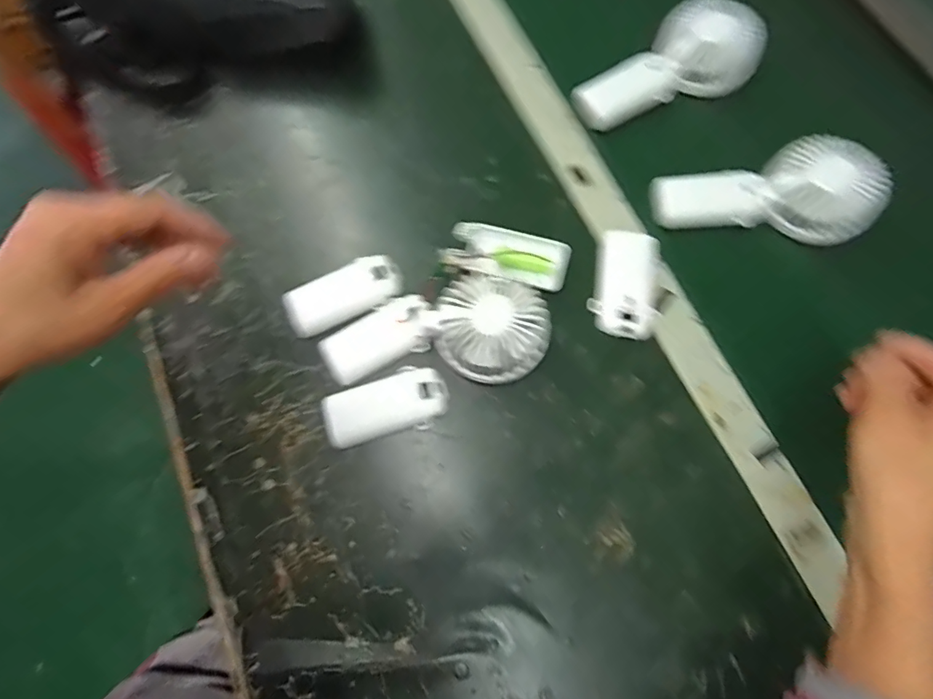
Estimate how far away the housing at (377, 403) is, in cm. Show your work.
Endpoints: (325, 426), (446, 386)
Actual size ≈ 10.1 cm
Size in the image = sqrt((446 - 325)^2 + (426 - 386)^2) = 127 px
Focal length ≈ 490 px
Distance = focal length * actual size / size in the image = 490 * 10.1 / 127 = 39.0 cm
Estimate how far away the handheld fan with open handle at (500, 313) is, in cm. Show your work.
Endpoints: (509, 229), (473, 381)
Actual size ≈ 12.7 cm
Size in the image = sqrt((509 - 473)^2 + (381 - 229)^2) = 156 px
Distance = focal length * actual size / size in the image = 490 * 12.7 / 156 = 39.9 cm
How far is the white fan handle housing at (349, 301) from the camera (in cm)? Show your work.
Endpoints: (289, 321), (398, 268)
Actual size ≈ 10.4 cm
Size in the image = sqrt((398 - 289)^2 + (321 - 268)^2) = 121 px
Distance = focal length * actual size / size in the image = 490 * 10.4 / 121 = 42.1 cm
